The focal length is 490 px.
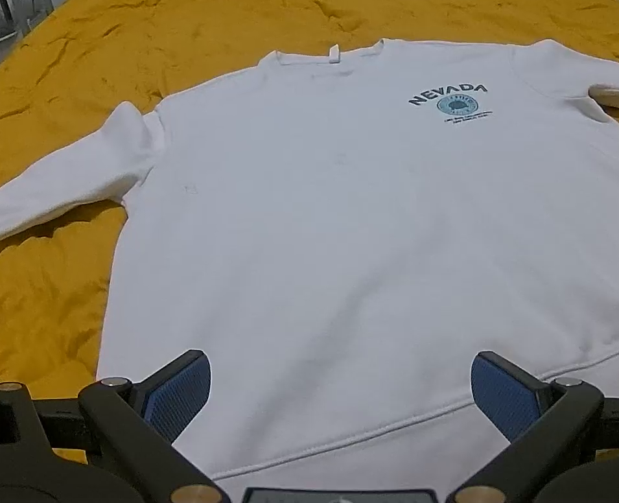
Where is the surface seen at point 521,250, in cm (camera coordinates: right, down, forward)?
(14.4, 0.0, 30.5)

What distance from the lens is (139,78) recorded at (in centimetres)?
67.9

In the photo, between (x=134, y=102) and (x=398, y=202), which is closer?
(x=398, y=202)

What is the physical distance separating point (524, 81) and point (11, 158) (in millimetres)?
670

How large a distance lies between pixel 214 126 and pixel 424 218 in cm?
27.9

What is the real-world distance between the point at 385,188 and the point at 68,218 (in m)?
0.306

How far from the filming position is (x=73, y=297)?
35.3cm

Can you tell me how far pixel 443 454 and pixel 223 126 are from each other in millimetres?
414

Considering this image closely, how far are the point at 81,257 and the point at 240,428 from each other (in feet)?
0.792

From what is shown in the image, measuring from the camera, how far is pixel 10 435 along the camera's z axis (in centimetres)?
8.2

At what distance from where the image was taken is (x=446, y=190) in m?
0.370

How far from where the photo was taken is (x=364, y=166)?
413 mm

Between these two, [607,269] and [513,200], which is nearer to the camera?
[607,269]

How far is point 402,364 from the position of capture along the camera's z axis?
249mm

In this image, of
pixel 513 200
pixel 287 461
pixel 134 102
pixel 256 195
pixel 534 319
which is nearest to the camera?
pixel 287 461

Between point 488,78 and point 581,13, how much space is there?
388 millimetres

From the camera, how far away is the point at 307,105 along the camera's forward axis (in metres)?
0.524

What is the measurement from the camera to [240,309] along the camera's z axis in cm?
29.9

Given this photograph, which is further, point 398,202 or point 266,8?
point 266,8

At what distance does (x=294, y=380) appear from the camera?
0.829ft

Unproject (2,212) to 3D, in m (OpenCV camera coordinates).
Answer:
(-0.343, -0.041, 0.459)

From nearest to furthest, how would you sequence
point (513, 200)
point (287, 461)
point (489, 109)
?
point (287, 461) → point (513, 200) → point (489, 109)

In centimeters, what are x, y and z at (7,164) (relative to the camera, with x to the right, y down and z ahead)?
(-40.4, -11.3, 54.4)
